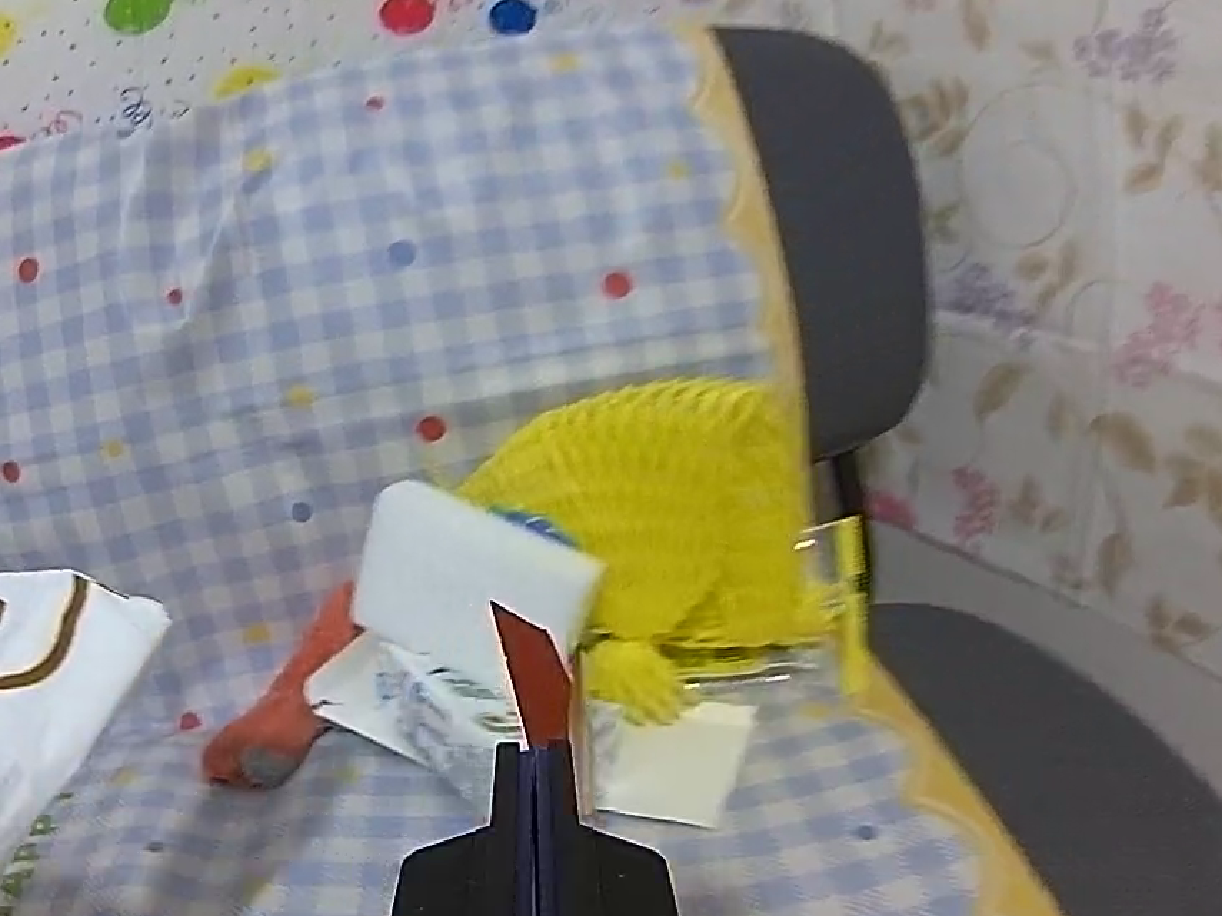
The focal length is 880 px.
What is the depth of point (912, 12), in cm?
49.0
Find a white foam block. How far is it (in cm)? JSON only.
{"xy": [442, 563], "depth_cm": 37.7}
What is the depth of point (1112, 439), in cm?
47.3
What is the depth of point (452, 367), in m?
0.466
